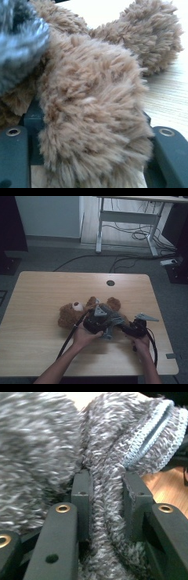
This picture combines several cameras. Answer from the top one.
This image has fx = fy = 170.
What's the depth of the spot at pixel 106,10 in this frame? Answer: Roughly 14.1 in.
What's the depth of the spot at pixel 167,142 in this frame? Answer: Roughly 2.8 in.
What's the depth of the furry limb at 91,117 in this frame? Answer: Roughly 2.6 in.
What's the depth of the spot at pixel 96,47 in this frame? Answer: Roughly 3.2 in.
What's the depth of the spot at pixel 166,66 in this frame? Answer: Roughly 7.1 in.
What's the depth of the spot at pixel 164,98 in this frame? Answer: Roughly 6.7 in.
